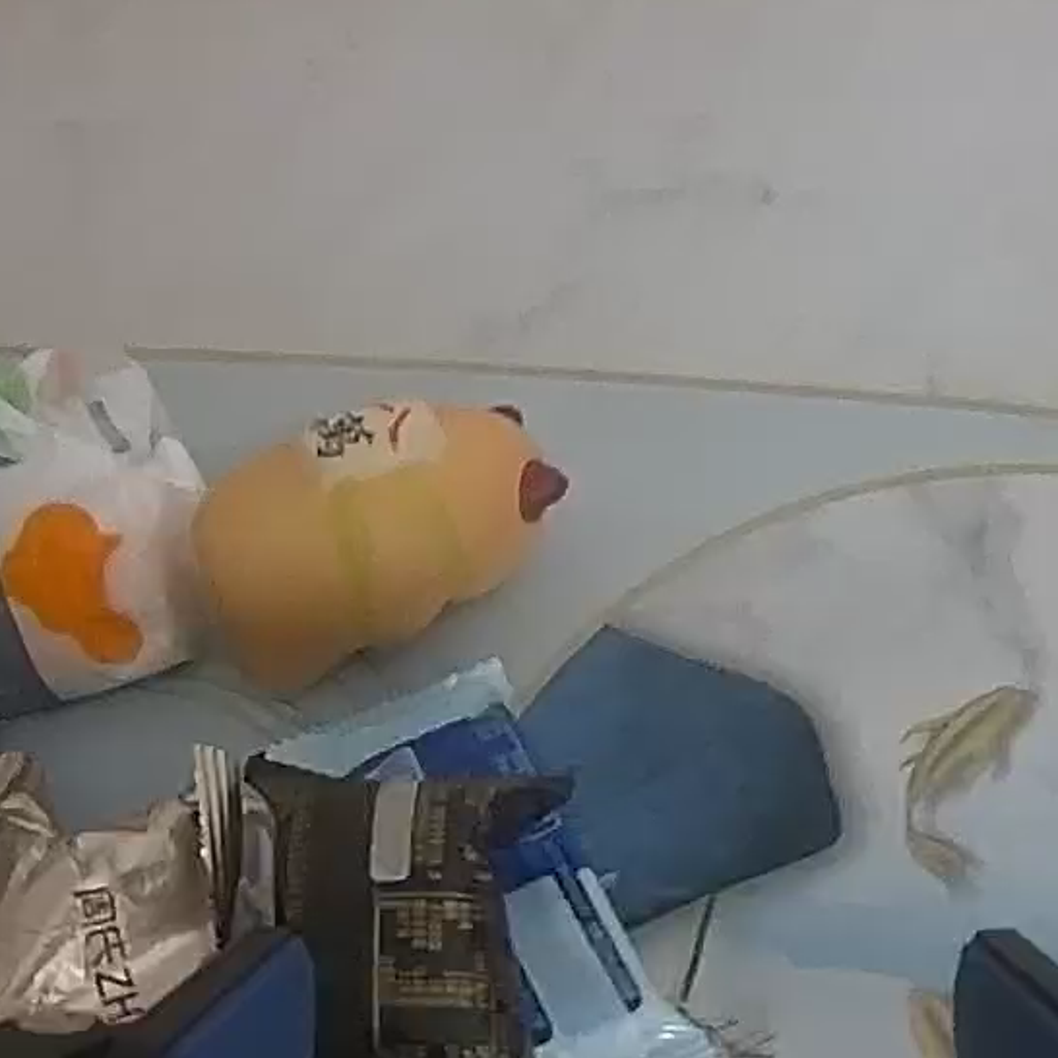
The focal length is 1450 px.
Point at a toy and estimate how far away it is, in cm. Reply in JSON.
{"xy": [378, 514], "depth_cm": 28.5}
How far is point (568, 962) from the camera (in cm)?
24.5
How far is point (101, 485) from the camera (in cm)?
29.2
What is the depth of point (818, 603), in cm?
31.6
